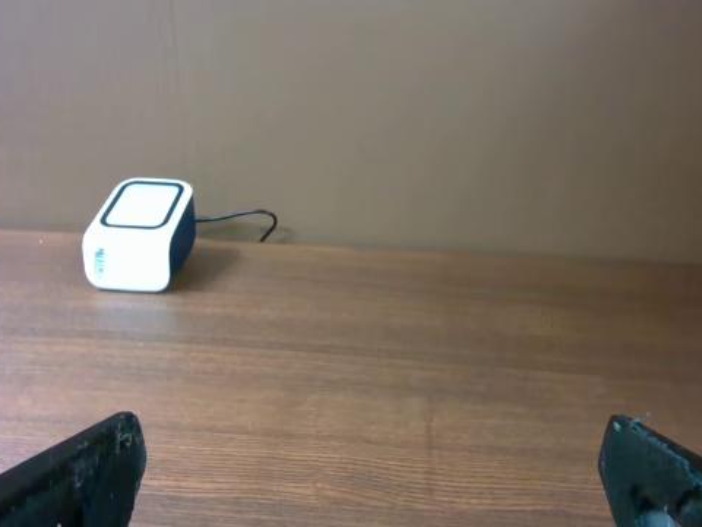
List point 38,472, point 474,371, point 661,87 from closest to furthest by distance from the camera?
point 38,472 < point 474,371 < point 661,87

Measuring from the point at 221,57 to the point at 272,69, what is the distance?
0.06m

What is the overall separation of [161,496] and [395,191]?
0.43 metres

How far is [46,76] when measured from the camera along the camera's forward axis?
22.21 inches

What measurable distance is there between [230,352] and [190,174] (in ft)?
0.93

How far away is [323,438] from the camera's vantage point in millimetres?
335

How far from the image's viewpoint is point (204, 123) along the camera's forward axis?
0.58 meters

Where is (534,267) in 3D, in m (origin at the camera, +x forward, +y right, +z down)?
(0.599, 0.236, 0.005)

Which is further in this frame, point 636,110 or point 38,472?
point 636,110

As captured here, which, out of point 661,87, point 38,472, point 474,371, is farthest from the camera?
point 661,87

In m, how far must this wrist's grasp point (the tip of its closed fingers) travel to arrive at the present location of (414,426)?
0.27

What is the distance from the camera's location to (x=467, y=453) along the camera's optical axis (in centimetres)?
32.6

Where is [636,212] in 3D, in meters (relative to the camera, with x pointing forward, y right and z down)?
(0.601, 0.375, -0.066)

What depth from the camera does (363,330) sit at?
45.8cm

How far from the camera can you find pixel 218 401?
36.4 cm

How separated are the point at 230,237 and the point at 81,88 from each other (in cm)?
24.3

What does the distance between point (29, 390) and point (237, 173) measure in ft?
1.08

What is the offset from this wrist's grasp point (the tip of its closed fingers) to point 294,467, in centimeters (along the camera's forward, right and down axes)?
(21.7, -4.1, 9.9)

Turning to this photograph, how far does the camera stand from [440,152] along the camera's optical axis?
1.906ft

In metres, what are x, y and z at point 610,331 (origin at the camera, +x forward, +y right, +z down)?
(0.471, 0.266, 0.070)

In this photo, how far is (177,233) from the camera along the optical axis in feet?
1.67

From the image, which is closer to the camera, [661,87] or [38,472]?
[38,472]

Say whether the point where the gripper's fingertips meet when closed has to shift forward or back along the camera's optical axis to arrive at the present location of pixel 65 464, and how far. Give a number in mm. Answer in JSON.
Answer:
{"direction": "back", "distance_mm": 21}

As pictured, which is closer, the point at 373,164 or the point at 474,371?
the point at 474,371

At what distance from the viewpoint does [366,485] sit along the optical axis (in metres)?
0.30

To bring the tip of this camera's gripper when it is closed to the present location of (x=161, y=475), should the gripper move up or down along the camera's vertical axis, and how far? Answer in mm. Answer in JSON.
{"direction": "down", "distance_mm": 99}

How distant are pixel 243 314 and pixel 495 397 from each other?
250 mm
